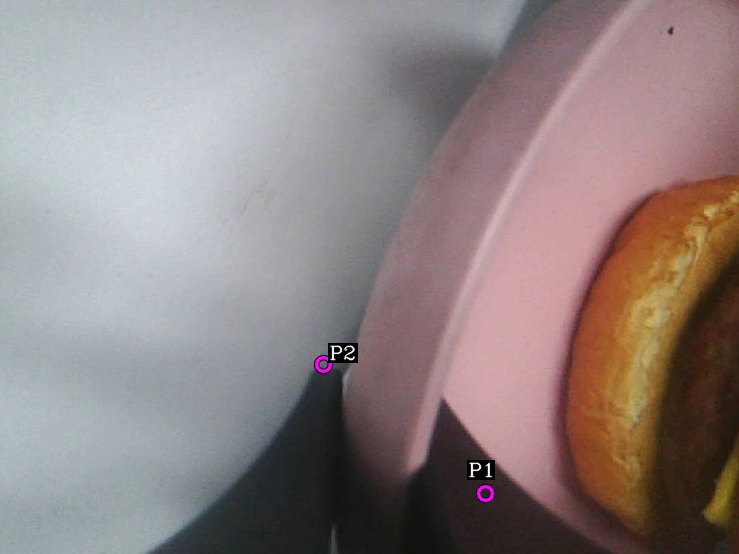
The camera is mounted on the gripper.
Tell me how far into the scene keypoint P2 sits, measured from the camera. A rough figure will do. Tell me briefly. Keypoint P2 lies at roughly 23 centimetres from the camera.
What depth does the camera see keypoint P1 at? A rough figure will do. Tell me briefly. The depth of keypoint P1 is 8 centimetres.
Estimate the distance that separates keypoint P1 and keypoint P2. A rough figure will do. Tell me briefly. As the crow flies, keypoint P1 to keypoint P2 is 16 centimetres.
